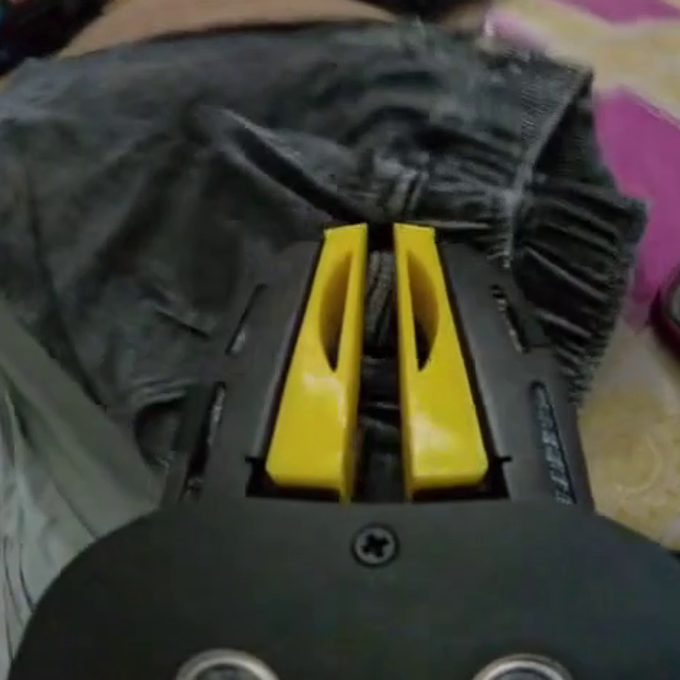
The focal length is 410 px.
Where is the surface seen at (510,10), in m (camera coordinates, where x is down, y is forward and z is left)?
(-0.388, 0.354, -0.204)

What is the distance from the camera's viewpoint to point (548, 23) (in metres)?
0.325

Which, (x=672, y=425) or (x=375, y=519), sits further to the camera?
(x=672, y=425)

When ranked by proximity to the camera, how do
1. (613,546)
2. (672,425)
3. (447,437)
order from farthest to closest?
1. (672,425)
2. (447,437)
3. (613,546)

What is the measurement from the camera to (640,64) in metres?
0.263

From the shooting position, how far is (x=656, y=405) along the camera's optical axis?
161 millimetres

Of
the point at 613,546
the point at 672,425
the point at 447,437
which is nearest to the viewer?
the point at 613,546

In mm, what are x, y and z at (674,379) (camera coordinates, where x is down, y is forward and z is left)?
(30, 162, -162)

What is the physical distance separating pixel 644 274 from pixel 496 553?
0.212 metres

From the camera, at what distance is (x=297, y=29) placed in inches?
14.67

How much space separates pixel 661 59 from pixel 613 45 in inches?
2.22

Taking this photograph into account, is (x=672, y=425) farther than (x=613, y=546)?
Yes

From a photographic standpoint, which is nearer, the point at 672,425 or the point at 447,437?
the point at 447,437

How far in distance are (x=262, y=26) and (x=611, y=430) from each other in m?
0.541

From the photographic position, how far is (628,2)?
325mm

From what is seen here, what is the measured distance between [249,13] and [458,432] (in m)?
0.676

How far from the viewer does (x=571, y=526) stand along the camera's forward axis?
50 mm

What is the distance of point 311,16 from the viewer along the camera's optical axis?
1.426ft

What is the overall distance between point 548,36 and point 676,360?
368 millimetres

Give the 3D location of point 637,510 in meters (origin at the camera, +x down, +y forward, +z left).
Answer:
(0.084, 0.147, -0.124)

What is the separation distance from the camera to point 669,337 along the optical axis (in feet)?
0.560

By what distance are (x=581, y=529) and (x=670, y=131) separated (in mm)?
334

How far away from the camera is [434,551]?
5.2 cm
